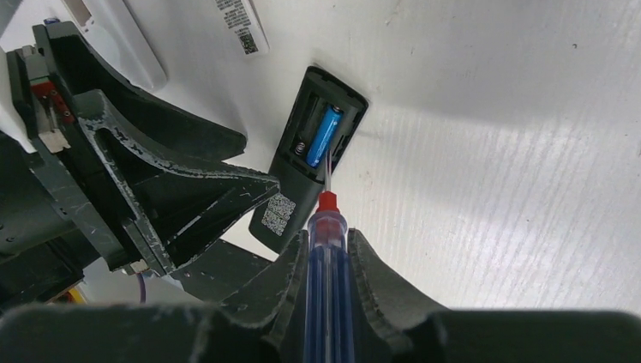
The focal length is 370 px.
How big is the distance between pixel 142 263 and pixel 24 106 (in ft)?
0.293

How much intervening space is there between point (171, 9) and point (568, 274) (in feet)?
0.918

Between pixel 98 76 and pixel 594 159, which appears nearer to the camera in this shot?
pixel 594 159

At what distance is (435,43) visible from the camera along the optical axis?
0.167m

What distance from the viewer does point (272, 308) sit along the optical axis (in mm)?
72

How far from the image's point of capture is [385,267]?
0.329ft

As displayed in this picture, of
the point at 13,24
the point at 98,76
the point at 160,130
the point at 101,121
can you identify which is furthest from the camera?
the point at 13,24

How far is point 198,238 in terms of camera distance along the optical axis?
211 mm

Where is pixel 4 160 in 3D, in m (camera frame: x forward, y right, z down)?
(0.159, -0.132, -0.009)

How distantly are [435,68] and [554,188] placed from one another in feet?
0.261

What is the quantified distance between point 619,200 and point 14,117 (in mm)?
247

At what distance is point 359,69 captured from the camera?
0.193 metres

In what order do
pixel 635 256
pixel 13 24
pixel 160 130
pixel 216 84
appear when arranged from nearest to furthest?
pixel 635 256 < pixel 160 130 < pixel 216 84 < pixel 13 24

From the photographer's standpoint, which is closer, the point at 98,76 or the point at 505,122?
the point at 505,122

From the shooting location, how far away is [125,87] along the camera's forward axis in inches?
7.89

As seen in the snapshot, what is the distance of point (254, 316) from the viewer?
66 mm

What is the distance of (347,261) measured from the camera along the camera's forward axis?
11.6cm

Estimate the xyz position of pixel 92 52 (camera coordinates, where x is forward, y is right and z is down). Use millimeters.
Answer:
(186, -112, -63)

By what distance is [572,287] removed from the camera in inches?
7.50

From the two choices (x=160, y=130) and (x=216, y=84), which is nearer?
(x=160, y=130)

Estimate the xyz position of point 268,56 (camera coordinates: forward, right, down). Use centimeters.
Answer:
(21.9, -3.0, -7.3)

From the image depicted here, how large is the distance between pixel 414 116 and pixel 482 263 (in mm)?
98

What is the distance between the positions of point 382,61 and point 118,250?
0.160m
